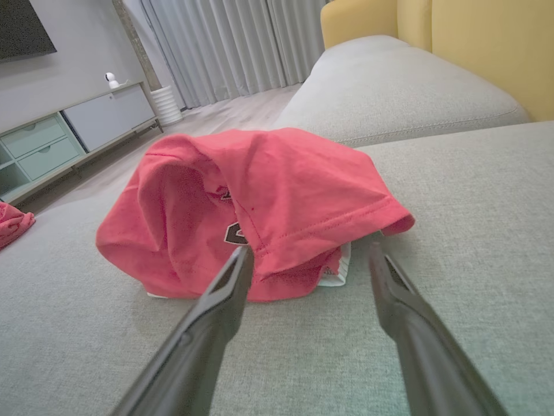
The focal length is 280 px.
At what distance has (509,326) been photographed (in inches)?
5.15

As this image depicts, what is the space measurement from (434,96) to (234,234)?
0.57 meters

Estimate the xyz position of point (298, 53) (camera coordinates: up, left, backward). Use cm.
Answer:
(177.4, -25.7, -340.5)

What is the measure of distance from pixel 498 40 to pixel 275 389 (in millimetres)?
848

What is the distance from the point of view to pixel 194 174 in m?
0.18

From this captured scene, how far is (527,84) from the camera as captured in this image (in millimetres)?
511

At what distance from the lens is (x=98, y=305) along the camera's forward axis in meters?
0.25

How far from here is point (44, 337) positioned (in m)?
0.24

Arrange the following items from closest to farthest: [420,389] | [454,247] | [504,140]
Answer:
[420,389] → [454,247] → [504,140]

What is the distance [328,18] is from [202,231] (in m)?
2.79

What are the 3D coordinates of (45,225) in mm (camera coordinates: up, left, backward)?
(-29, 372, -487)

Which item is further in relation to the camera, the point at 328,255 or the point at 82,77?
the point at 82,77

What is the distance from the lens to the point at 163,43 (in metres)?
3.68

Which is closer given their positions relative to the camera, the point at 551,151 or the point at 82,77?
the point at 551,151

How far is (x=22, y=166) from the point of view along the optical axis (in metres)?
1.86

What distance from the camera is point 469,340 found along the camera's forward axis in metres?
0.13

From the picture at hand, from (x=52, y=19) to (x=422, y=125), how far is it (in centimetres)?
310.8

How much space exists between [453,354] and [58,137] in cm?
256.5

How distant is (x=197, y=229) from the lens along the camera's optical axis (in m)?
0.20

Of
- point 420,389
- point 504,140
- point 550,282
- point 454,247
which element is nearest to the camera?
point 420,389

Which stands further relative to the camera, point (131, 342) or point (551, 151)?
point (551, 151)

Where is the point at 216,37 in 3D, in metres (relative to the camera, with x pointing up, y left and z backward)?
(1.975, 0.696, -3.529)

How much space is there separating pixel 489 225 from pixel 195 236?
207 millimetres
